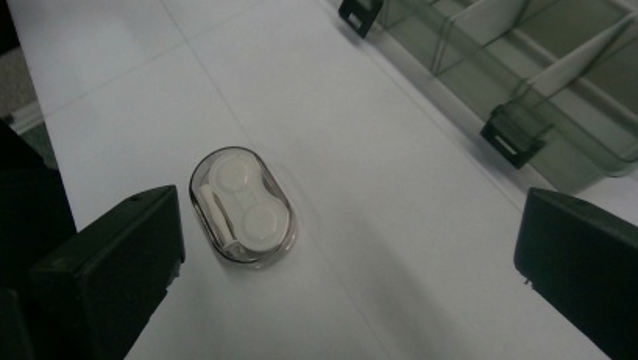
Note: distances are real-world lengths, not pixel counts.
direct distance point (492, 285)–point (273, 300):
4 inches.
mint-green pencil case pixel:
Not in view.
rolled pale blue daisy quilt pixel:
Not in this picture.
point (233, 31) or the case at pixel (242, 206) nearer camera:
The case at pixel (242, 206).
viewer distance to point (308, 273):
6 inches.
